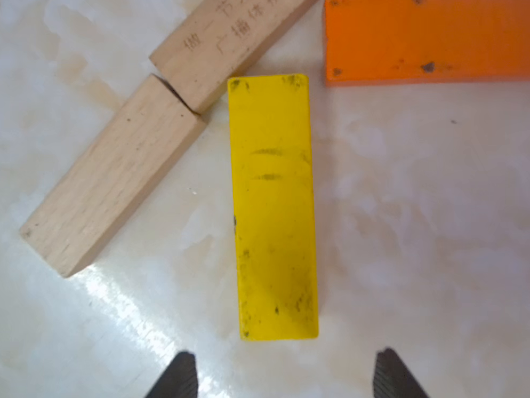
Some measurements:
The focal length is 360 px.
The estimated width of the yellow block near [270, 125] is 2.9 cm.
